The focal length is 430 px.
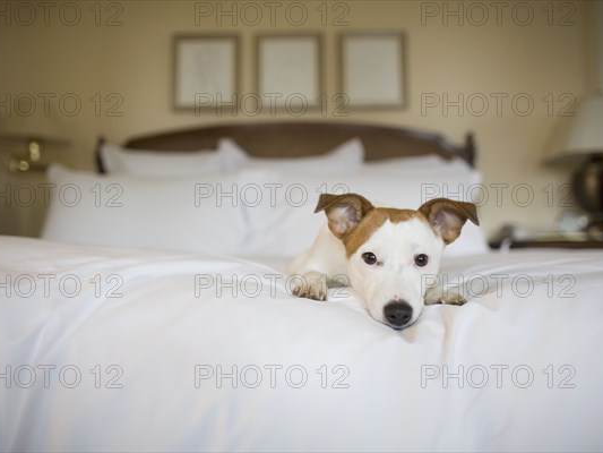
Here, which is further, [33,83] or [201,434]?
[33,83]

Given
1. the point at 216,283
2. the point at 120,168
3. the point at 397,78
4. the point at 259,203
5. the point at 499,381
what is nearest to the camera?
the point at 499,381

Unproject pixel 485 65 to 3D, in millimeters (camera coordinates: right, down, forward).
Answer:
(1485, -1299, 3439)

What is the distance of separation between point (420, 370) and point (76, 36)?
12.8ft

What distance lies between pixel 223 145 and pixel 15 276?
6.67 ft

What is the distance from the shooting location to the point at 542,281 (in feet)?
3.38

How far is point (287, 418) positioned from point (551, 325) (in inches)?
20.6

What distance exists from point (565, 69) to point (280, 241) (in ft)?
9.43

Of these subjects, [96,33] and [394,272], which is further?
[96,33]

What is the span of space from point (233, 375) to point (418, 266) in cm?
65

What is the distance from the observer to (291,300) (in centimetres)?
93

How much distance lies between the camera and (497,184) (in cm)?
343

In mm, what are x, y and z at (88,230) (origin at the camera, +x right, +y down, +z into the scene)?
(-1042, 19, 2111)

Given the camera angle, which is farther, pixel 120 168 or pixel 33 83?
pixel 33 83

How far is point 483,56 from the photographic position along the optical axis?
344 centimetres

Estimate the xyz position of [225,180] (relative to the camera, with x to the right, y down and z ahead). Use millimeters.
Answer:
(-403, -244, 2287)

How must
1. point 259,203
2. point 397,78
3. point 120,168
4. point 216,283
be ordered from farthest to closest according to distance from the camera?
point 397,78, point 120,168, point 259,203, point 216,283

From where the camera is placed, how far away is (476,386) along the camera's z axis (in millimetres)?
768

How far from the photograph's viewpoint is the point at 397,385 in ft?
2.47

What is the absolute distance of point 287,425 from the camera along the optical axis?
2.49 feet

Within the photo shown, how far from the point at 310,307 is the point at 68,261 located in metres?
0.69

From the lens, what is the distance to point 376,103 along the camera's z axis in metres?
3.41

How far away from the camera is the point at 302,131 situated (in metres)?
3.29
